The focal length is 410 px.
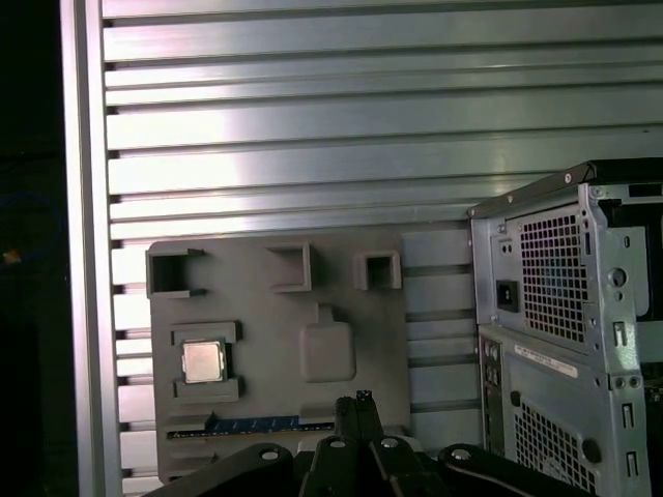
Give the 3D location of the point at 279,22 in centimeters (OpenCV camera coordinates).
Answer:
(-4.7, -20.8, 36.6)

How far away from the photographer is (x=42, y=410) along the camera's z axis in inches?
46.05

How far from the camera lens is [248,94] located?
14.33 inches

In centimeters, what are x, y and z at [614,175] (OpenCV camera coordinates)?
(13.6, -3.7, 19.4)

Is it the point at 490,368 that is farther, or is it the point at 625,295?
the point at 490,368

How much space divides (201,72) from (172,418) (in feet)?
0.986

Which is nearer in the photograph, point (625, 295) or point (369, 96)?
point (625, 295)

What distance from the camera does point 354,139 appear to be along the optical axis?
0.365 meters

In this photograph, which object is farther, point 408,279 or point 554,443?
point 408,279

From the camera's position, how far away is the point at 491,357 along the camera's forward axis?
1.076 feet

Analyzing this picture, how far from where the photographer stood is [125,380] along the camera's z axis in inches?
13.99

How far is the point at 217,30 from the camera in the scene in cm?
36.4

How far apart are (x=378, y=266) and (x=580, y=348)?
15.8 cm

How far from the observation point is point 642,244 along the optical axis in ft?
0.636

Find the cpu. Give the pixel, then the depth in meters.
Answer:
[204,358], 0.336 meters

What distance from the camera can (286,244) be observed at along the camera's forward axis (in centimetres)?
31.7

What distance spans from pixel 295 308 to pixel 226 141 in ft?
0.523

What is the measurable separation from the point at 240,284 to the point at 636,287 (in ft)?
0.900
